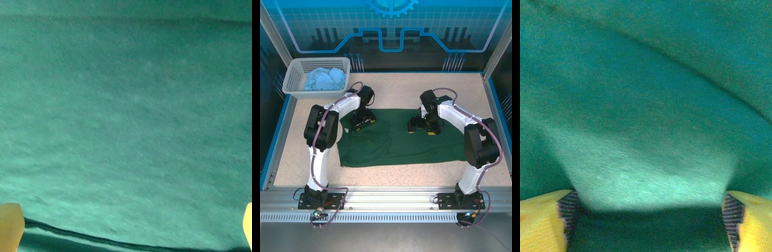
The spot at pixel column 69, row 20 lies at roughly 121 millimeters from the camera.
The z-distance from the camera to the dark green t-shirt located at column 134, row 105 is 129 millimeters.
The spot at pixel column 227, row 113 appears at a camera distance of 116 millimeters.
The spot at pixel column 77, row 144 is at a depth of 152 millimeters.
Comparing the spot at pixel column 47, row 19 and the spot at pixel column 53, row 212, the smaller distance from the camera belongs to the spot at pixel column 47, row 19.
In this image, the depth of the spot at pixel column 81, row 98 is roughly 138 millimeters.
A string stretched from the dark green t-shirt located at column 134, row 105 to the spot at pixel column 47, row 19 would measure 67 millimeters.
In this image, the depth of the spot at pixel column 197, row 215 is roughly 146 millimeters.
